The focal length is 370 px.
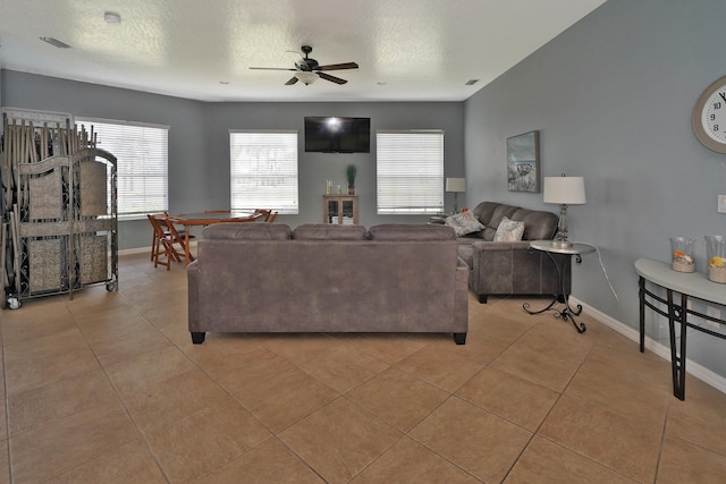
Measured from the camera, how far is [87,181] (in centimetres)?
394

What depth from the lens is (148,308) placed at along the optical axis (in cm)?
361

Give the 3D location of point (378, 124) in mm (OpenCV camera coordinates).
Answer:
(294, -2265, 7016)

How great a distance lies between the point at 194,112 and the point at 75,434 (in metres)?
6.36

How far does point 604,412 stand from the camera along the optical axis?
1.93m

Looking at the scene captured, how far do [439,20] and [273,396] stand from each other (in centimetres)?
362

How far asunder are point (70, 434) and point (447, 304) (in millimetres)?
2298

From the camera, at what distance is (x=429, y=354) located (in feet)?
8.56

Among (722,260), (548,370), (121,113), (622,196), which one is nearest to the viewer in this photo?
(722,260)

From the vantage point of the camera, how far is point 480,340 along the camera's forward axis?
9.38 feet

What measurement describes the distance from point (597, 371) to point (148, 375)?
114 inches

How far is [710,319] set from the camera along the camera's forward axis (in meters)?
1.78

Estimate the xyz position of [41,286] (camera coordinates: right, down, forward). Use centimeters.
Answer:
(-332, 46, 377)

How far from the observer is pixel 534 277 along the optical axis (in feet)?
12.2

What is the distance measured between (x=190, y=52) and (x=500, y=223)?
431 cm

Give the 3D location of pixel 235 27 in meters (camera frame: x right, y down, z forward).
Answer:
(-1.31, -2.21, 3.76)

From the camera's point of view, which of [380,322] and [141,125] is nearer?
[380,322]

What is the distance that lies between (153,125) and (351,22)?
14.6 feet

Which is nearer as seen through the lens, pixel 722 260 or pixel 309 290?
pixel 722 260

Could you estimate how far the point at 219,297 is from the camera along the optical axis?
107 inches

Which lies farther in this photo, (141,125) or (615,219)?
(141,125)

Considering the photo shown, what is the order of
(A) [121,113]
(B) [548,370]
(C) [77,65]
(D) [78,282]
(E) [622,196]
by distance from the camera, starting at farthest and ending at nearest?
(A) [121,113]
(C) [77,65]
(D) [78,282]
(E) [622,196]
(B) [548,370]

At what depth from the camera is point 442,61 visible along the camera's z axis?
15.5 ft
